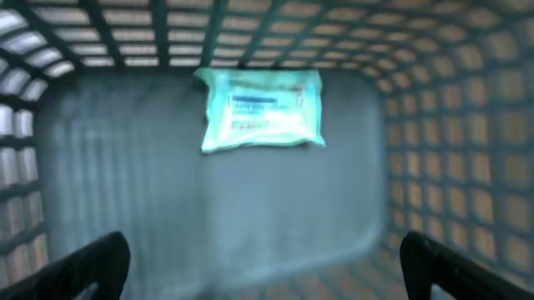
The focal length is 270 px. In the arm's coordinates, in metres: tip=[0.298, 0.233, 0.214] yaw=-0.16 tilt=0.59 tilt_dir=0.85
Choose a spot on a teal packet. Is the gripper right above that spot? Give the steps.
Teal packet: at (263, 108)
Where the gripper would land: (203, 188)
Offset right in the picture ≈ 0.053 m
Offset up in the picture ≈ 0.080 m
Picture right, in the arm's axes = (cos(yaw), sin(yaw)) = (cos(-0.16), sin(-0.16)) = (0.987, -0.159)
Picture up, in the arm's axes = (-sin(yaw), cos(yaw)) = (0.159, 0.987)
Move = offset right × picture right + offset up × picture up = 0.053 × (0.987, -0.159) + 0.080 × (0.159, 0.987) = (0.065, 0.071) m
Goal = tip + move = (0.298, 0.233) + (0.065, 0.071) = (0.363, 0.304) m
Distance to move = √(0.065² + 0.071²) = 0.096 m
Lined up (within 0.02 m)? 0.096 ≥ 0.02, so no
